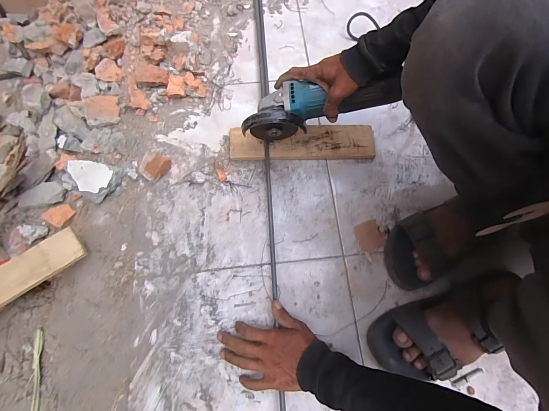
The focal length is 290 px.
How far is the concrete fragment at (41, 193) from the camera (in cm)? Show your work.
Edge pixels: (19, 197), (65, 191)
Real size ≈ 9.4 cm
Size in the image = sqrt((65 - 19)^2 + (197 - 191)^2) = 46 px
Depth = focal length * real size / size in the image = 290 * 9.4 / 46 = 59.3 cm
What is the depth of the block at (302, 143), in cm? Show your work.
Edge pixels: (229, 142), (374, 142)
Real size ≈ 29.5 cm
Size in the image = 374 - 229 = 145 px
Depth = focal length * real size / size in the image = 290 * 29.5 / 145 = 59.0 cm
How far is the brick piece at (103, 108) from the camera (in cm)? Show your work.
Edge pixels: (83, 109), (120, 109)
Real size ≈ 7.7 cm
Size in the image = 120 - 83 = 37 px
Depth = focal length * real size / size in the image = 290 * 7.7 / 37 = 60.4 cm
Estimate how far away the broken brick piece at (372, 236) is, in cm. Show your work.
Edge pixels: (365, 221), (377, 250)
Real size ≈ 5.8 cm
Size in the image = sqrt((377 - 365)^2 + (250 - 221)^2) = 31 px
Depth = focal length * real size / size in the image = 290 * 5.8 / 31 = 54.3 cm
